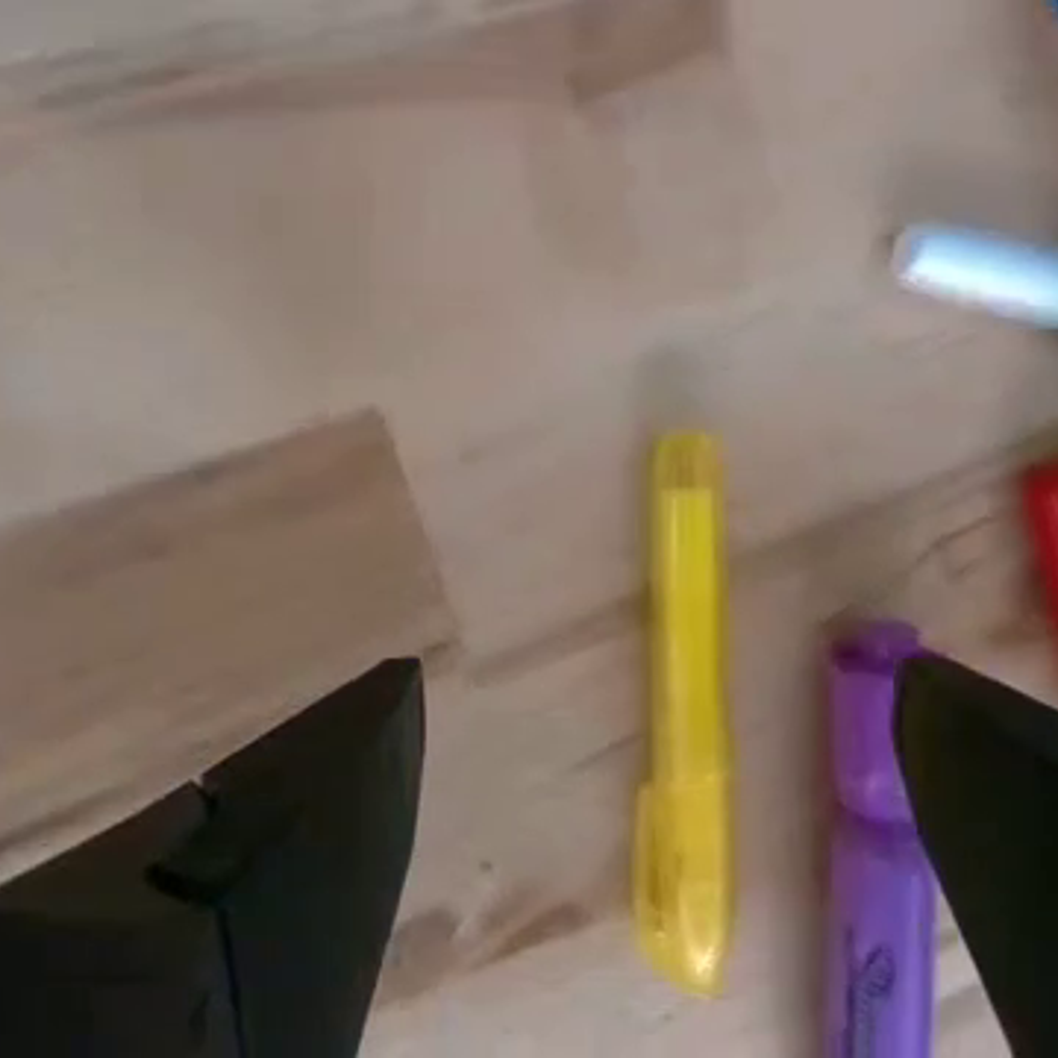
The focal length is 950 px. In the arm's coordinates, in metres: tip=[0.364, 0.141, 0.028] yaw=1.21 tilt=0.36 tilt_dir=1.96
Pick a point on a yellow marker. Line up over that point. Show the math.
Yellow marker: pixel (686, 706)
Going straight down, the gripper lands at: (591, 622)
Gap right in the image: about 0.014 m
Gap up in the image: about -0.013 m
Image right, in the arm's axes = (cos(yaw), sin(yaw)) = (cos(1.21), sin(1.21)) = (0.353, 0.936)
Image up, in the arm's axes = (-sin(yaw), cos(yaw)) = (-0.936, 0.353)
Move = gap right * image right + gap up * image up = 0.014 * (0.353, 0.936) + (-0.013) * (-0.936, 0.353) = (0.017, 0.009) m
Goal = tip + move = (0.364, 0.141) + (0.017, 0.009) = (0.381, 0.150) m
Distance to move = sqrt(0.017^2 + 0.009^2) = 0.019 m
Already lined up (within 0.02 m)? 0.019 < 0.02, so yes
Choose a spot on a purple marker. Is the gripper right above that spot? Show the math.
Purple marker: pixel (877, 839)
Going straight down, the gripper lands at: (591, 622)
Gap right in the image: about 0.045 m
Gap up in the image: about -0.035 m
Image right, in the arm's axes = (cos(yaw), sin(yaw)) = (cos(1.21), sin(1.21)) = (0.353, 0.936)
Image up, in the arm's axes = (-sin(yaw), cos(yaw)) = (-0.936, 0.353)
Move = gap right * image right + gap up * image up = 0.045 * (0.353, 0.936) + (-0.035) * (-0.936, 0.353) = (0.049, 0.030) m
Goal = tip + move = (0.364, 0.141) + (0.049, 0.030) = (0.413, 0.171) m
Distance to move = sqrt(0.049^2 + 0.030^2) = 0.057 m
Lined up (within 0.02 m)? 0.057 >= 0.02, so no
